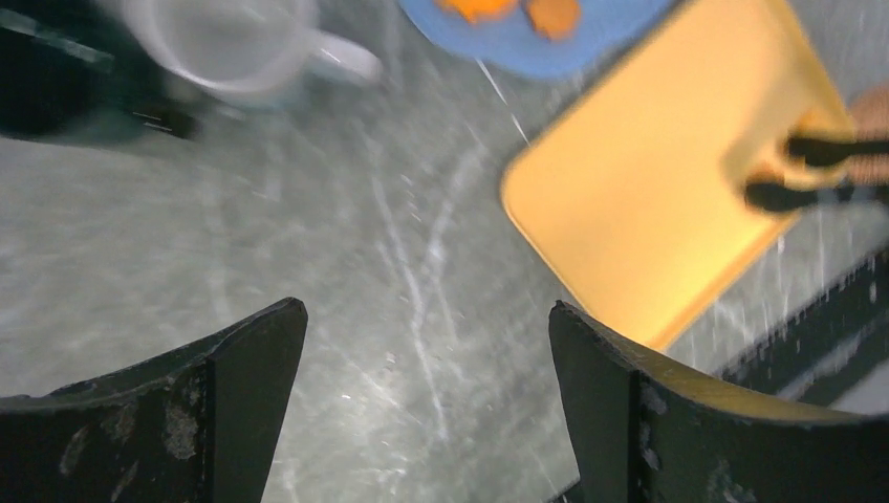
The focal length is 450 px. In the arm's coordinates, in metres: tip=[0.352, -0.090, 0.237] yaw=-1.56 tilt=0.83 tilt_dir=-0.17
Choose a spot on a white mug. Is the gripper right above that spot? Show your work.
White mug: at (239, 46)
Going straight down, the gripper lands at: (384, 256)
Error right in the image: about -0.102 m
Error up in the image: about 0.149 m
Image right, in the arm's axes = (cos(yaw), sin(yaw)) = (cos(-1.56), sin(-1.56)) = (0.011, -1.000)
Image up, in the arm's axes = (-sin(yaw), cos(yaw)) = (1.000, 0.011)
Move = error right * image right + error up * image up = -0.102 * (0.011, -1.000) + 0.149 * (1.000, 0.011) = (0.148, 0.104) m
Goal = tip + move = (0.352, -0.090) + (0.148, 0.104) = (0.500, 0.014) m
Distance to move = sqrt(0.148^2 + 0.104^2) = 0.181 m
Lined up (within 0.02 m)? 0.181 >= 0.02, so no
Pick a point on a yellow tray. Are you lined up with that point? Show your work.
Yellow tray: at (628, 210)
Going straight down, the gripper lands at: (384, 256)
Error right in the image: about 0.213 m
Error up in the image: about 0.040 m
Image right, in the arm's axes = (cos(yaw), sin(yaw)) = (cos(-1.56), sin(-1.56)) = (0.011, -1.000)
Image up, in the arm's axes = (-sin(yaw), cos(yaw)) = (1.000, 0.011)
Move = error right * image right + error up * image up = 0.213 * (0.011, -1.000) + 0.040 * (1.000, 0.011) = (0.042, -0.213) m
Goal = tip + move = (0.352, -0.090) + (0.042, -0.213) = (0.394, -0.303) m
Distance to move = sqrt(0.042^2 + (-0.213)^2) = 0.217 m
Lined up (within 0.02 m)? 0.217 >= 0.02, so no
